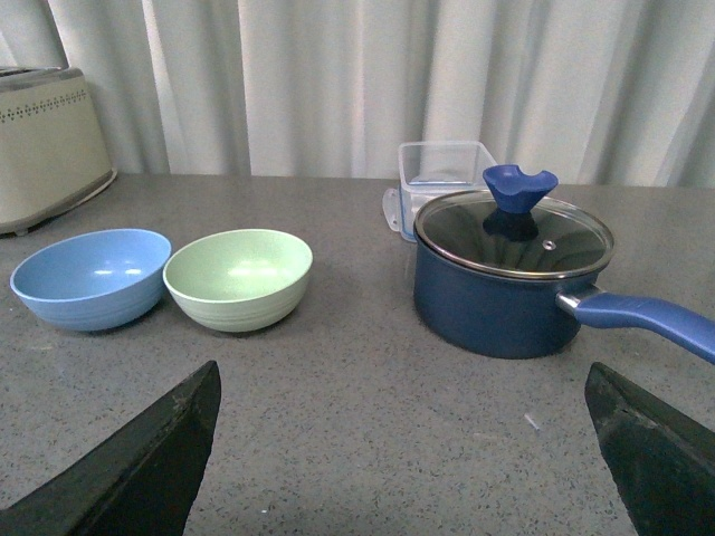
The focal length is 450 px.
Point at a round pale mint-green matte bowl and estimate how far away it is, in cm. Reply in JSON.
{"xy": [239, 279], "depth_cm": 46.5}
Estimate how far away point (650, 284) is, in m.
0.48
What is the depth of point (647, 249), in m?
0.55
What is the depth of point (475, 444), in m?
0.30
